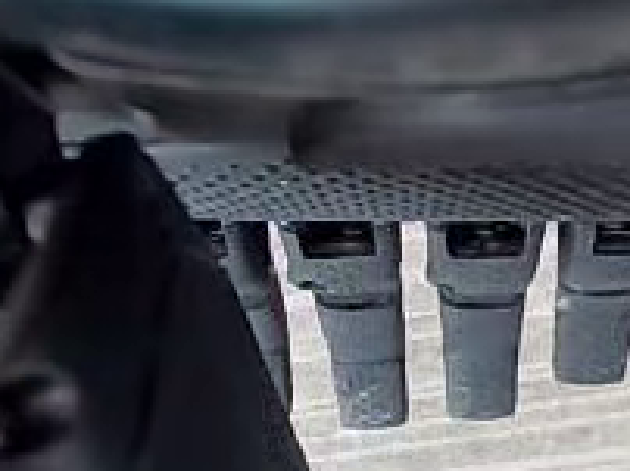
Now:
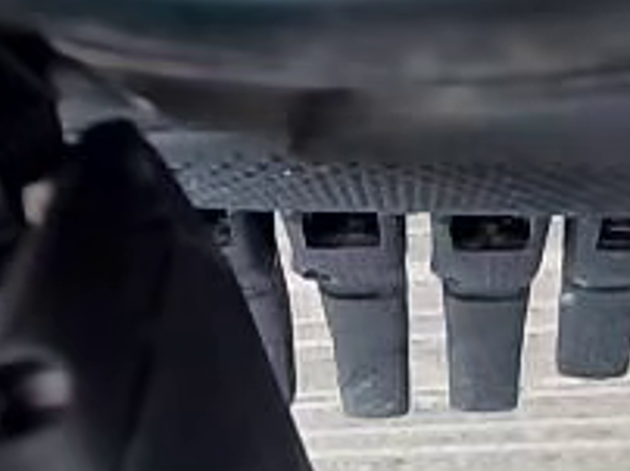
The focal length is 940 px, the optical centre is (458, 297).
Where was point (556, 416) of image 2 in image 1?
out of view
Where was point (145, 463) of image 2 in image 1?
on the gripper
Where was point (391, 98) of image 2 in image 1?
on the gripper
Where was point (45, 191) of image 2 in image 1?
on the gripper
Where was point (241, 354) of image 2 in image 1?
on the gripper
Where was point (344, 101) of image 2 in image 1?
on the gripper
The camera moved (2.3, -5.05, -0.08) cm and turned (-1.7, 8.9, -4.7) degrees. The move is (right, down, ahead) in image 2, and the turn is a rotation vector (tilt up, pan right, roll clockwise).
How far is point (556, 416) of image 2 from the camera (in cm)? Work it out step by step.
Same point in image 1: out of view, so can't triangulate
Estimated depth: about 70.0 cm
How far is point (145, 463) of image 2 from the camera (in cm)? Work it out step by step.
Same point in image 1: it moves with the camera, so can't triangulate
Estimated depth: about 6.0 cm
